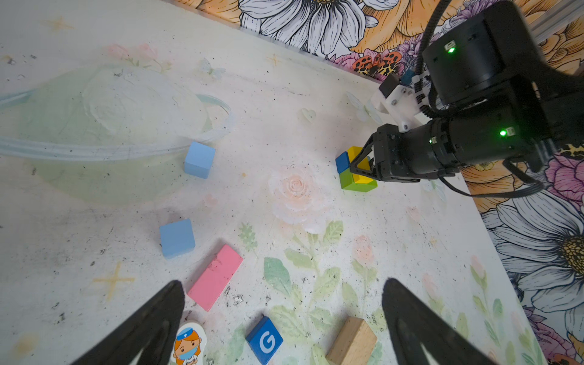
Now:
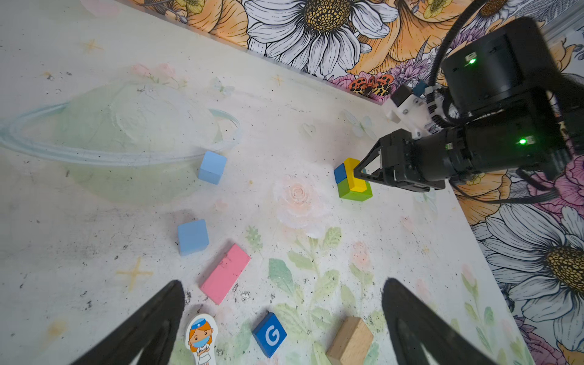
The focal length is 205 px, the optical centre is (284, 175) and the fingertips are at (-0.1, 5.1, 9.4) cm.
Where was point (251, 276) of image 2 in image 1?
[244, 277]
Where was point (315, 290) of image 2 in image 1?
[314, 290]
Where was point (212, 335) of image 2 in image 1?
[200, 345]
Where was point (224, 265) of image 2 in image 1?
[213, 268]
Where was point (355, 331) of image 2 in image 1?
[357, 334]
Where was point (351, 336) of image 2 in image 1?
[352, 339]
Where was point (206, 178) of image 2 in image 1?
[193, 171]
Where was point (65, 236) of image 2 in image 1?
[33, 242]
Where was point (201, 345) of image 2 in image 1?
[188, 357]
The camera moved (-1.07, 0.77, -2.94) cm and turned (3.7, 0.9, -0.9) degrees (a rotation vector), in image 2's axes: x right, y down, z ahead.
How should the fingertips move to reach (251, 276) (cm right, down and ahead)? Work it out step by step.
In image 1: (244, 277)
Lens distortion: small
Without the rotation = (244, 277) rotated by (-3.7, -0.9, 0.9) degrees = (237, 294)
Disparity in y = 294 - 276 = 18 px
Pixels from centre = 294 - 175 = 119 px
Depth = (focal length * move down - pixels from centre * move ahead) / disparity = (205 * 0.77 - 119 * (-2.94)) / 18 = (157.85 - (-349.86)) / 18 = 507.71 / 18 = 28.2 cm
Right of the camera ≈ -4.7 cm
Down from the camera ≈ 12.9 cm
From the fingertips = (right, down, depth) - fingertips = (-4.7, 12.9, 28.2) - (-0.1, 5.1, 9.4) = (-4.6, 7.8, 18.8) cm
Between the fingers? no
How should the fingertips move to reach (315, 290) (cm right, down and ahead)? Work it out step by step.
In image 1: (314, 290)
Lens distortion: small
Without the rotation = (314, 290) rotated by (-3.7, -0.9, 0.9) degrees = (310, 308)
Disparity in y = 308 - 290 = 18 px
Pixels from centre = 308 - 175 = 133 px
Depth = (focal length * move down - pixels from centre * move ahead) / disparity = (205 * 0.77 - 133 * (-2.94)) / 18 = (157.85 - (-391.02)) / 18 = 548.87 / 18 = 30.5 cm
Right of the camera ≈ 4.5 cm
Down from the camera ≈ 16.0 cm
From the fingertips = (right, down, depth) - fingertips = (4.5, 16.0, 30.5) - (-0.1, 5.1, 9.4) = (4.6, 10.9, 21.1) cm
Between the fingers? no
